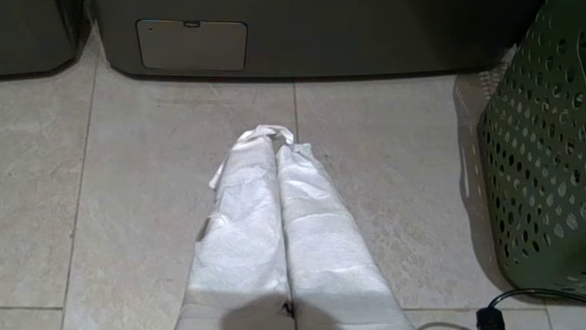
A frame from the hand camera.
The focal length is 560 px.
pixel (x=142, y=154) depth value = 831 mm.
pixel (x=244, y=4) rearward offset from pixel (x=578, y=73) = 134 mm.
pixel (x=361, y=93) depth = 942 mm.
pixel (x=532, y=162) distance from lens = 718 mm.
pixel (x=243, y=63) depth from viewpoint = 866 mm.
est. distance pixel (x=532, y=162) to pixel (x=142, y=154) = 533 mm.
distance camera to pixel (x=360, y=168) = 872 mm.
